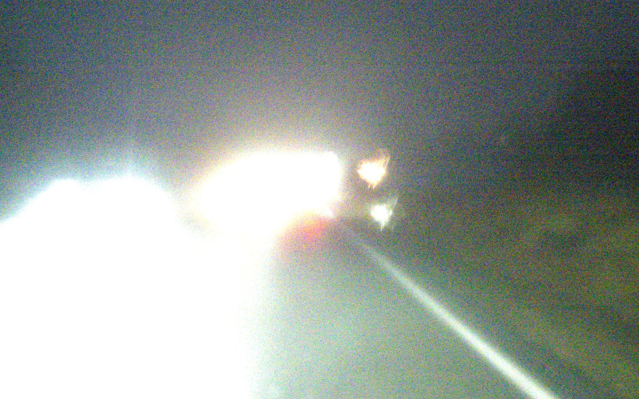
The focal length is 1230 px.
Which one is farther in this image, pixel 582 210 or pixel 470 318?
pixel 582 210

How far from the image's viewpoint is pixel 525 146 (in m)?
37.6

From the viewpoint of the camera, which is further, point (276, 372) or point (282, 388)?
point (276, 372)

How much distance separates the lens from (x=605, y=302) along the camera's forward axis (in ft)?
63.7

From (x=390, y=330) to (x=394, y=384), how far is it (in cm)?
339

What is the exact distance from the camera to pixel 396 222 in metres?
43.7

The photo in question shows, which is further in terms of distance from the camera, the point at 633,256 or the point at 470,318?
the point at 633,256

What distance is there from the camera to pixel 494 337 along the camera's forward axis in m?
11.9

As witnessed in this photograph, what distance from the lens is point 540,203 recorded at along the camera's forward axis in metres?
37.4

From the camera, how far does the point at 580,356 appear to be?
11410 mm

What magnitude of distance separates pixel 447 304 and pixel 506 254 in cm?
1354

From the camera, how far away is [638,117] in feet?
81.8

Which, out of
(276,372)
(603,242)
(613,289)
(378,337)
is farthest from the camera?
(603,242)

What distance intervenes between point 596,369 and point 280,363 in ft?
9.39

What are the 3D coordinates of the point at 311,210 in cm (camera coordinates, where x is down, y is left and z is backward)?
(49, 33, -5460)

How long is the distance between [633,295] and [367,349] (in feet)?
27.9

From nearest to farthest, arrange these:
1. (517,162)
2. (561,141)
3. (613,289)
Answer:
(613,289), (561,141), (517,162)

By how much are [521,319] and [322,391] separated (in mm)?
6010

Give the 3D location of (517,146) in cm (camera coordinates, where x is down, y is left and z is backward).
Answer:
(-161, -604, -3763)

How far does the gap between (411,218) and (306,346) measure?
32236 mm

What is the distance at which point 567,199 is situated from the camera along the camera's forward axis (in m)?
33.8

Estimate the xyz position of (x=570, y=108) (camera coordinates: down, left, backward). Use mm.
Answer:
(-2482, -6894, -33949)

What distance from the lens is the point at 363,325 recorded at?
44.3 feet
